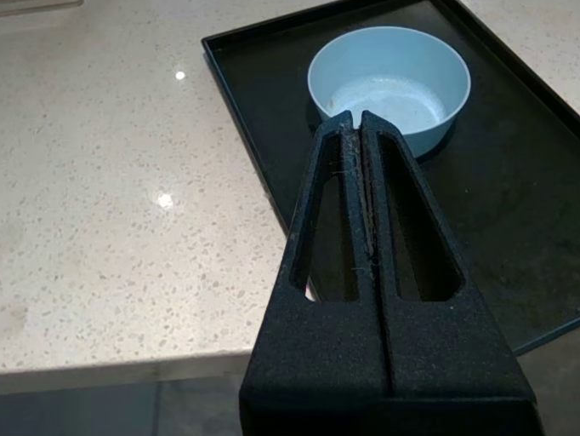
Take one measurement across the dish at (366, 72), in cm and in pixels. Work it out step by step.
Real span ≈ 12.1 cm
Endpoints: (316, 52), (460, 110)
Apparent span = sqrt((460 - 316)^2 + (110 - 52)^2) = 155 px
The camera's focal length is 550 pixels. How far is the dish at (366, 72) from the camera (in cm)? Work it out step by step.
Depth = focal length * real span / apparent span = 550 * 12.1 / 155 = 42.9 cm
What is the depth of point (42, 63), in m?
0.522
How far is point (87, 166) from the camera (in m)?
0.435
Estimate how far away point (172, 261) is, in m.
0.377
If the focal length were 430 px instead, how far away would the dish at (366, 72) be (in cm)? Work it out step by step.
Depth = focal length * real span / apparent span = 430 * 12.1 / 155 = 33.6 cm
